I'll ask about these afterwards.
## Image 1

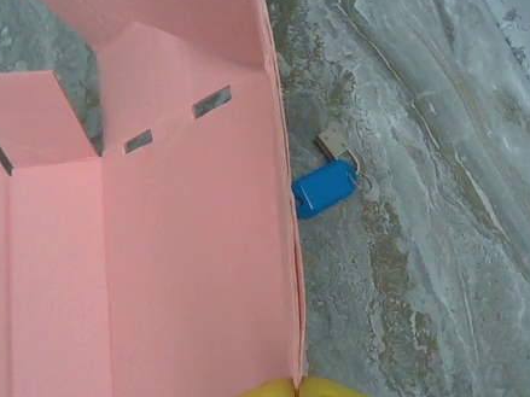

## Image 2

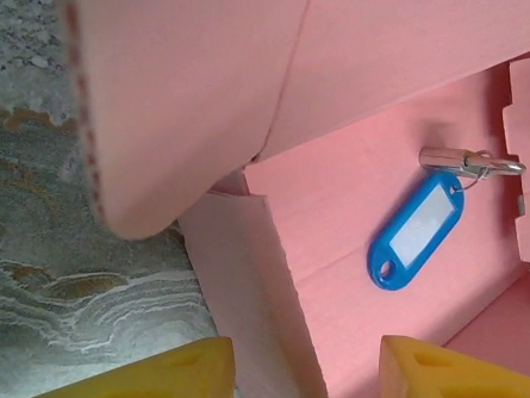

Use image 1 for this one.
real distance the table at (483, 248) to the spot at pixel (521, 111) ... 132 mm
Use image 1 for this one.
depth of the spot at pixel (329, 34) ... 318 mm
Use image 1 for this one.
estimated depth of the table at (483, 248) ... 308 mm
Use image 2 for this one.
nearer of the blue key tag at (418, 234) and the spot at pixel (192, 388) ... the spot at pixel (192, 388)
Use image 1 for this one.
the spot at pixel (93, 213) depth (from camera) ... 205 mm
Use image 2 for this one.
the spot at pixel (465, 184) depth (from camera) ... 175 mm
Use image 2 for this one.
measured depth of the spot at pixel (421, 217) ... 158 mm
